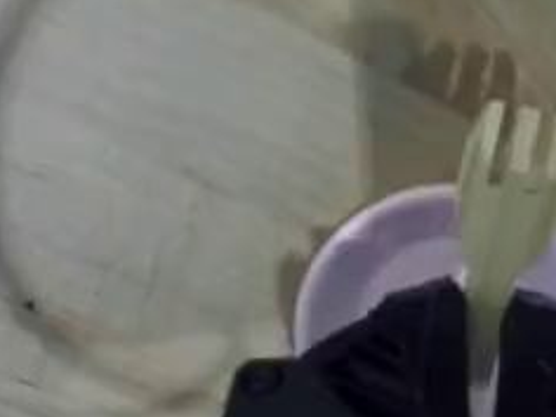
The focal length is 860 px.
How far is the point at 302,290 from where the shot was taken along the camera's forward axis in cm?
22.1

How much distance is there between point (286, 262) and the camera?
0.756ft

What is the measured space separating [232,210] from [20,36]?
62mm

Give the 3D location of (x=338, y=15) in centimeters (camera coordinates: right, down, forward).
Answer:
(1.5, -4.7, 21.2)

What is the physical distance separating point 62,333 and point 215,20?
3.54 inches

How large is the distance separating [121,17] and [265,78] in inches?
1.37

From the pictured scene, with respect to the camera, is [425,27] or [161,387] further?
[161,387]

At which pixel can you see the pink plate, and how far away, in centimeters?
[349,279], 22.3 centimeters

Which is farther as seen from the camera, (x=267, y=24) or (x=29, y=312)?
(x=29, y=312)

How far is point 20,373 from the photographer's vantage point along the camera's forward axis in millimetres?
242

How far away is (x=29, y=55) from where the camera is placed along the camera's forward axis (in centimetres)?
21.8

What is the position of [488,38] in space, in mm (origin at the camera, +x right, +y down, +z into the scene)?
(52, -43, 212)

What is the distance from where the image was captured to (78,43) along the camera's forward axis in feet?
0.712

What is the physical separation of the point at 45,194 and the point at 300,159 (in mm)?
61

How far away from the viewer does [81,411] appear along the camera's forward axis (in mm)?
244

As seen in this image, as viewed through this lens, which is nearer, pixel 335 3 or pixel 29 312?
pixel 335 3

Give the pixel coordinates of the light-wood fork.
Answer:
[512, 170]

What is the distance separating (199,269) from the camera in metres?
0.232

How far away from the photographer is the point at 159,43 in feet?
0.709
